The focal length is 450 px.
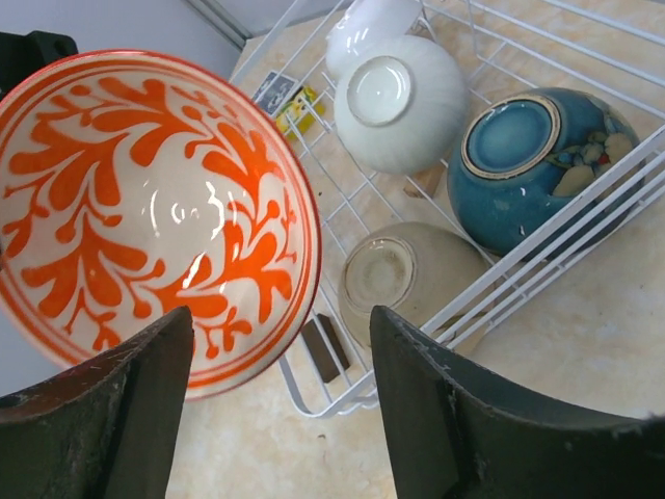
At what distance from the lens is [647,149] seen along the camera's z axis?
0.222 meters

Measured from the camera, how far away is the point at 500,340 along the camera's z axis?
1.121 ft

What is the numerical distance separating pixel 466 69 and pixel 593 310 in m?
0.270

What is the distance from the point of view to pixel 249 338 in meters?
0.155

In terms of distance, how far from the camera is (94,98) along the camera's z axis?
143 mm

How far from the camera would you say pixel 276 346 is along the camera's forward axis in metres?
0.148

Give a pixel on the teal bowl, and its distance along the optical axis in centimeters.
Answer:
(528,165), 27.8 centimeters

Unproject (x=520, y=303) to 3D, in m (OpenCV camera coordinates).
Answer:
(0.135, 0.039, 0.337)

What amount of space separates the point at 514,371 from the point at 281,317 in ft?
0.776

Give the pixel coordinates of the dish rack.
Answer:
(558, 235)

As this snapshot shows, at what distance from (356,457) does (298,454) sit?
64 mm

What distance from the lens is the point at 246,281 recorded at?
16.6cm

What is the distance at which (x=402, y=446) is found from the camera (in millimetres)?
111

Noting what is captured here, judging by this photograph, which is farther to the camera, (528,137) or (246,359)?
(528,137)

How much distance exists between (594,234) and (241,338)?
233 millimetres

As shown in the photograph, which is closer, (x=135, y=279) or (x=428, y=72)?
(x=135, y=279)

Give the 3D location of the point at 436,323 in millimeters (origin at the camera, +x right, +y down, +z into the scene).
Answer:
(57, 41, 252)

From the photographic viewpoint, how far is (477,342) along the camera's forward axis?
12.67 inches

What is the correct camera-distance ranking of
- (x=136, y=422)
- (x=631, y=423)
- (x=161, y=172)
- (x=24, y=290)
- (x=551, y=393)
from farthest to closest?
(x=551, y=393)
(x=161, y=172)
(x=24, y=290)
(x=136, y=422)
(x=631, y=423)
